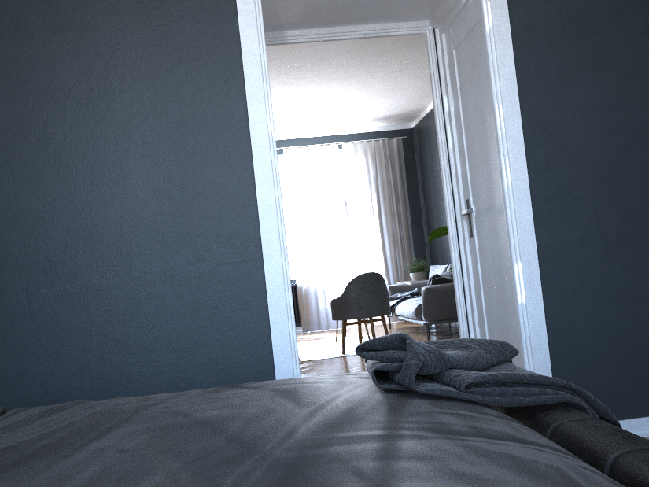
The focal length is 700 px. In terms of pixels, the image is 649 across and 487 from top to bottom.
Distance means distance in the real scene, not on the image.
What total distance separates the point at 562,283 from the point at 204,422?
223cm

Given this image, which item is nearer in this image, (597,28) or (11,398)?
(11,398)

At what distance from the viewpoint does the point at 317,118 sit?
383 inches

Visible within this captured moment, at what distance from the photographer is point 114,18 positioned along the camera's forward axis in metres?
2.93

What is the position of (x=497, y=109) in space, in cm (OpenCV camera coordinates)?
(76, -59, 305)

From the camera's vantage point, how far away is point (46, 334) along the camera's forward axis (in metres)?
2.84

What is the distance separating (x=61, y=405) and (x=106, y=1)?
6.26 feet

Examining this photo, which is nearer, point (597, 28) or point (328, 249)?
point (597, 28)

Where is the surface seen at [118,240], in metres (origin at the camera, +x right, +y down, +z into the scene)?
(-0.85, -0.01, 2.88)

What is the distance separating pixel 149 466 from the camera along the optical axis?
0.98 meters

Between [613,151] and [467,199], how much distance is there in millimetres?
897

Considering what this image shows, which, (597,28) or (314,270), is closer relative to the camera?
(597,28)

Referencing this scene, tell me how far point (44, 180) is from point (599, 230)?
7.79ft

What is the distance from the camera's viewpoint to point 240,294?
2916mm

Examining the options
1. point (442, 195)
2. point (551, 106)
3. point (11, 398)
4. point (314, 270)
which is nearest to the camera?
point (11, 398)

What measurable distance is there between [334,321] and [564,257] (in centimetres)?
746

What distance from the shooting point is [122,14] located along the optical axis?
293 cm

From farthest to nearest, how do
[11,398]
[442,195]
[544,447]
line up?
[442,195], [11,398], [544,447]

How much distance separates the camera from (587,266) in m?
3.05

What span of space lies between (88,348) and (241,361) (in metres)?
0.62

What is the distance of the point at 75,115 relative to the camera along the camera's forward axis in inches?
114

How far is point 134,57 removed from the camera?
293cm

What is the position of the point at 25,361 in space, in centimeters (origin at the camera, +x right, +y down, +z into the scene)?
(-121, 48, 283)
